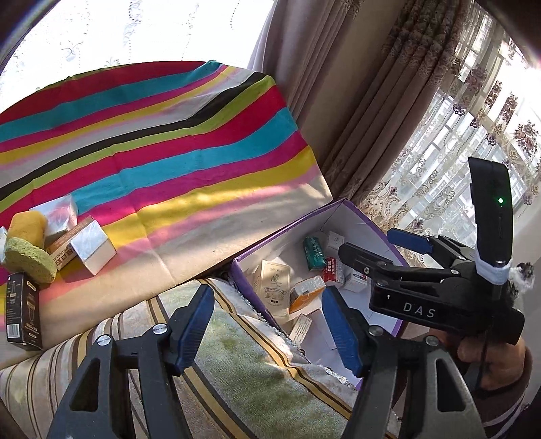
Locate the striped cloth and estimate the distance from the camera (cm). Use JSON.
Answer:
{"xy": [169, 162], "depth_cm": 32.8}

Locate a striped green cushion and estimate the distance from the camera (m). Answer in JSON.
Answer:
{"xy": [237, 371], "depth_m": 0.116}

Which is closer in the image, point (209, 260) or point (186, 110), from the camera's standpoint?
point (209, 260)

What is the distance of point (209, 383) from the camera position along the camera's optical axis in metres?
0.105

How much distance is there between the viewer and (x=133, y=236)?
0.225 meters

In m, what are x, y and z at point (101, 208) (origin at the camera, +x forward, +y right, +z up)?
(0.228, -0.236, 0.037)

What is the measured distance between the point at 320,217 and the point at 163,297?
0.325 metres

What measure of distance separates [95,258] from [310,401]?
0.239 meters

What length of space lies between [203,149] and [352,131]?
77.4 cm

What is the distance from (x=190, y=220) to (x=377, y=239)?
0.367 metres

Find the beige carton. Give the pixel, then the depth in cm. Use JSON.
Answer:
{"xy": [276, 287], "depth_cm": 31.4}

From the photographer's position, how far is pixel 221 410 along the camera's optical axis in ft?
0.295

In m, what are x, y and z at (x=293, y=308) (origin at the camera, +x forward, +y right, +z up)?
(0.310, 0.042, -0.117)

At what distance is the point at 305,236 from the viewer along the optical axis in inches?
17.81

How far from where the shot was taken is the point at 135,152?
0.319 meters

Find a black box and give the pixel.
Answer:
[24, 311]

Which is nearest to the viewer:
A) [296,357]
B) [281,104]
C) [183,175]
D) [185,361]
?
[185,361]

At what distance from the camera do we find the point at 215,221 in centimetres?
28.3

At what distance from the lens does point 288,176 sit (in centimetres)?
40.9

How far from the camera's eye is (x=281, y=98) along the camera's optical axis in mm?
410

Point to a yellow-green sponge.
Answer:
(30, 253)

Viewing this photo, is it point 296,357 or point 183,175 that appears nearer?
point 296,357
